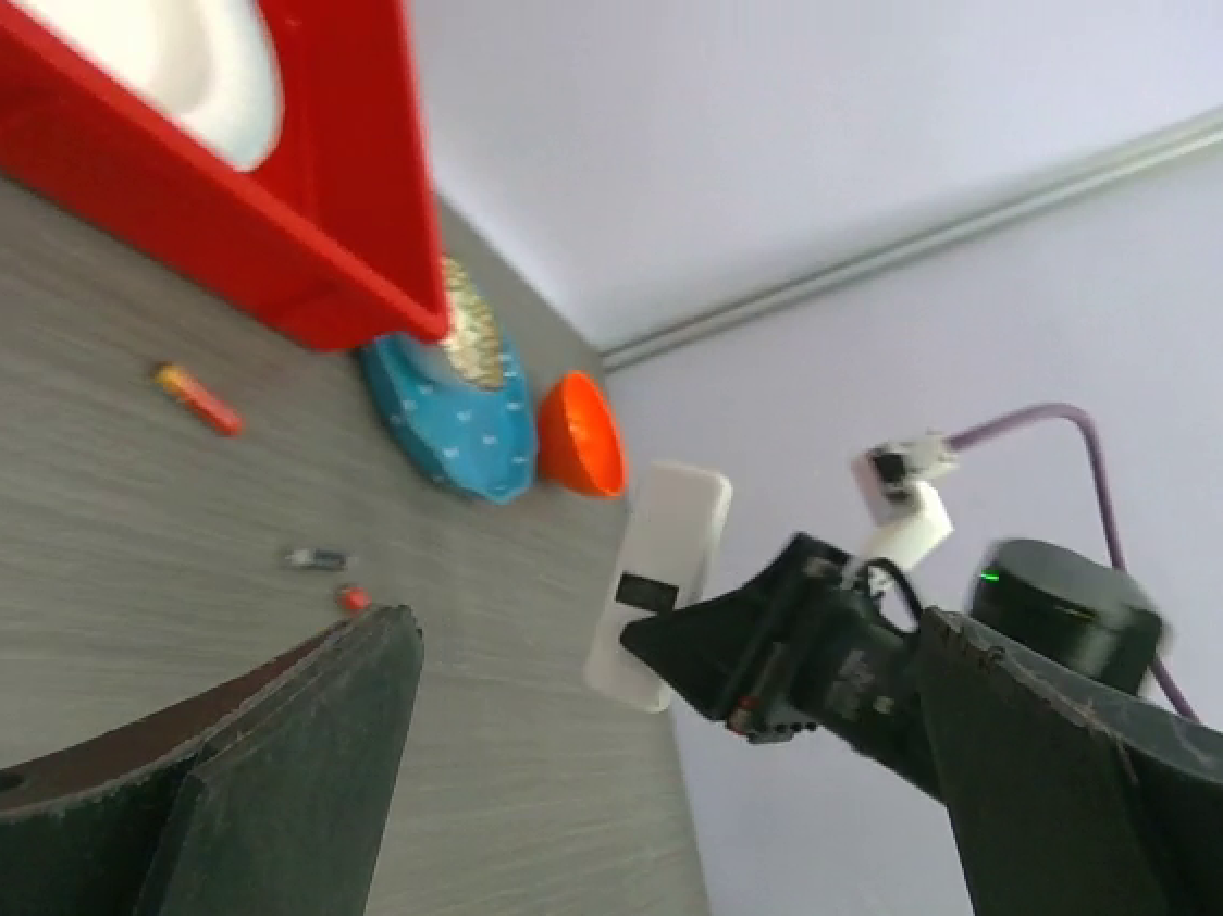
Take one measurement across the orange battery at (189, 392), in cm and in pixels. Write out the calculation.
Physical size: about 4.1 cm
Edges: (160, 368), (237, 431)
Apparent size = sqrt((237 - 160)^2 + (431 - 368)^2) = 99 px
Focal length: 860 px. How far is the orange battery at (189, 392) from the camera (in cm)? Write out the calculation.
Depth = focal length * physical size / apparent size = 860 * 4.1 / 99 = 35.6 cm
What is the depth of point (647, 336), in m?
1.018
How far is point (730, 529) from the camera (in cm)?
93.5
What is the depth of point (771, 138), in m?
0.770
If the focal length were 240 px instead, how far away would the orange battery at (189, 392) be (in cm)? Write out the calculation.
Depth = focal length * physical size / apparent size = 240 * 4.1 / 99 = 9.9 cm
